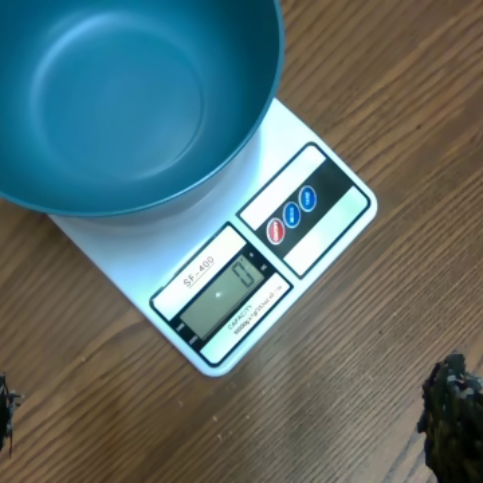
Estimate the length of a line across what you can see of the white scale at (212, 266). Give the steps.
Physical size ≈ 14.9 cm
Opposite edges: (132, 301), (309, 130)
Apparent size = √((309 - 132)² + (301 - 130)²) = 246 px
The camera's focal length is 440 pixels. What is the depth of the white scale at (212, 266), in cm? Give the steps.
Distance = focal length × physical size / apparent size = 440 × 14.9 / 246 = 26.7 cm
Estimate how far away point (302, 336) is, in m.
0.271
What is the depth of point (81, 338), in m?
0.268
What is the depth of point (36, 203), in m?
0.187
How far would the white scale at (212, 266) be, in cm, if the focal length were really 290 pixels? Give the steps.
Distance = focal length × physical size / apparent size = 290 × 14.9 / 246 = 17.6 cm
